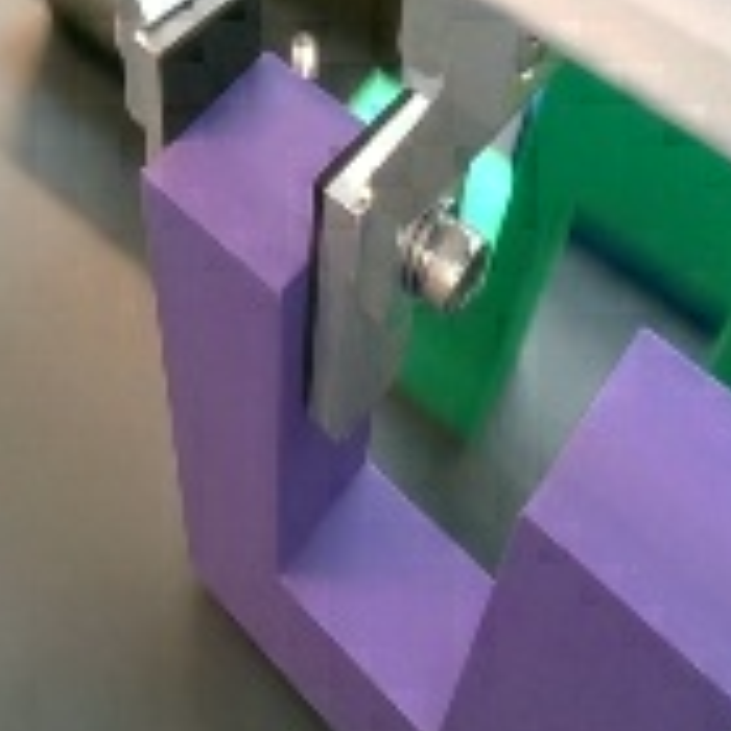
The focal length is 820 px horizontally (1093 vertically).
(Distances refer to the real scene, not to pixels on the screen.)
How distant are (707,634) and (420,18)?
6.5cm

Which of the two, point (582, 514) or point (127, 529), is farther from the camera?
point (127, 529)

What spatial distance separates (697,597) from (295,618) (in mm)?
96

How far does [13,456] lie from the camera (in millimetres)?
217

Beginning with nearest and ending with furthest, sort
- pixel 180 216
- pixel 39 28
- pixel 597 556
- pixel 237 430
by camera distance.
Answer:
pixel 597 556 < pixel 180 216 < pixel 237 430 < pixel 39 28

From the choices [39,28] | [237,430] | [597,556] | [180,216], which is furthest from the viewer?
[39,28]

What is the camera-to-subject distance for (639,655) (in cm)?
10.4

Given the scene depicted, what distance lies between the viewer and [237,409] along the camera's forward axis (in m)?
0.15

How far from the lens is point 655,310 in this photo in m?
0.27

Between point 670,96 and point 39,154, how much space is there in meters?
0.24

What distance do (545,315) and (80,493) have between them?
0.479 ft

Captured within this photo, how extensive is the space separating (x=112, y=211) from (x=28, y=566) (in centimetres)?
9.7

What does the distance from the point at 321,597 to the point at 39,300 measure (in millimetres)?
125

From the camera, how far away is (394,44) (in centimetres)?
29.5

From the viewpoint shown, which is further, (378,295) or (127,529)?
(127,529)

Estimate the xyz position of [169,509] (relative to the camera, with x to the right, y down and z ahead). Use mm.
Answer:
(-53, 29, 217)

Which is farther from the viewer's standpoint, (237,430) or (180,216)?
(237,430)

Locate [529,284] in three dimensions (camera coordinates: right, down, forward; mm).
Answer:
(38, -14, 204)

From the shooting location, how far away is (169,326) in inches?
5.91

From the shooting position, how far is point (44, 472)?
0.22 m

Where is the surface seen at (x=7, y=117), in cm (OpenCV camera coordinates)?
(-12.4, -6.5, 27.4)

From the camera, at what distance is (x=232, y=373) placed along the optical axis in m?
0.14

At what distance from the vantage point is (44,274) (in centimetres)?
24.6
